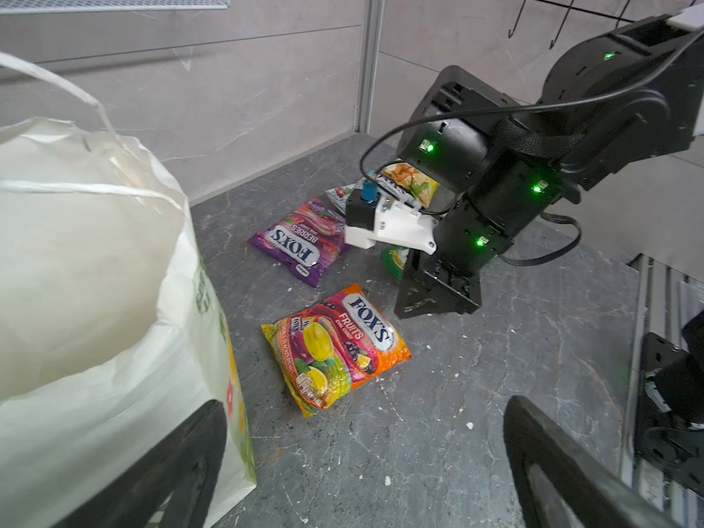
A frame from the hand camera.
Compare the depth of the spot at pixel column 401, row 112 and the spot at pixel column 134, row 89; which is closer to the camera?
spot at pixel column 134, row 89
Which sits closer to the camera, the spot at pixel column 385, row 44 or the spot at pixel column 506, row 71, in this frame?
spot at pixel column 506, row 71
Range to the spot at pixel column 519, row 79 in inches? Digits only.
22
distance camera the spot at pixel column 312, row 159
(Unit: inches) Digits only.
27
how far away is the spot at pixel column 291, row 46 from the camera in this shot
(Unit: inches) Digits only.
23
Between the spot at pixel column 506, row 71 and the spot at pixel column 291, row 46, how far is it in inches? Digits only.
17
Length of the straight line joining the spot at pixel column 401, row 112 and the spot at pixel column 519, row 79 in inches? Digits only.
12
